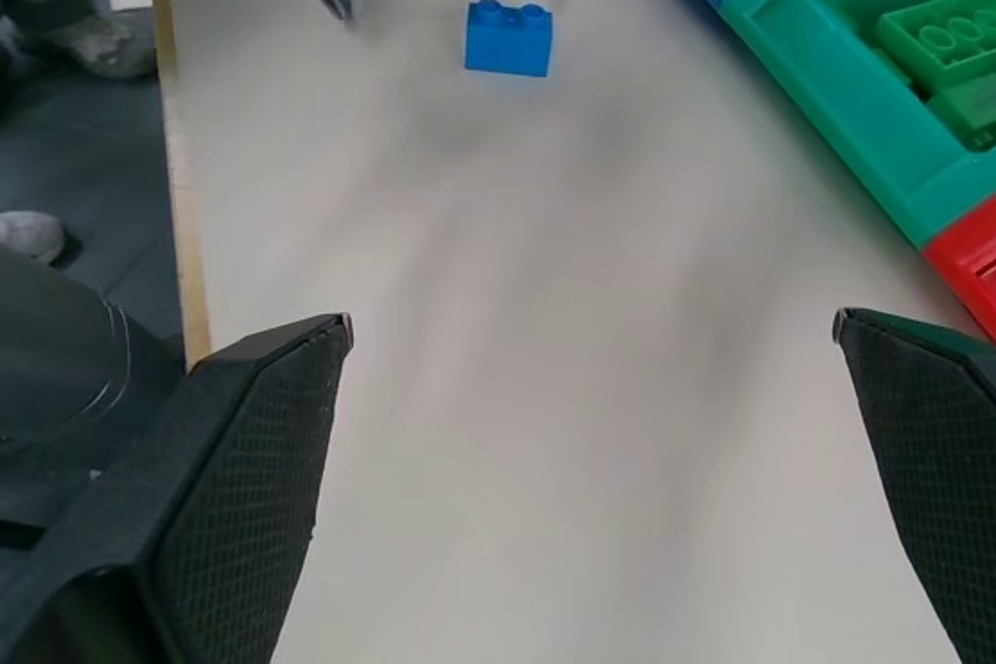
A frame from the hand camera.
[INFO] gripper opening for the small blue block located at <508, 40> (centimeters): 3.0
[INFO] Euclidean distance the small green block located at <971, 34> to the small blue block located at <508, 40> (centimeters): 17.9
